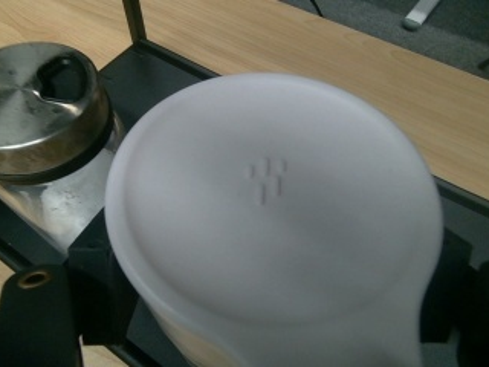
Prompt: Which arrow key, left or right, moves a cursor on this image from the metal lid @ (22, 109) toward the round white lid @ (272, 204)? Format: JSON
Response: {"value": "right"}

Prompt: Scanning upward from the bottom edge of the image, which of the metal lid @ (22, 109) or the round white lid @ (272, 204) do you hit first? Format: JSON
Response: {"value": "the round white lid"}

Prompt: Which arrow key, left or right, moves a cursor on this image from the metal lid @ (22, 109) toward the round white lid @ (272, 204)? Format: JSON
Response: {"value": "right"}

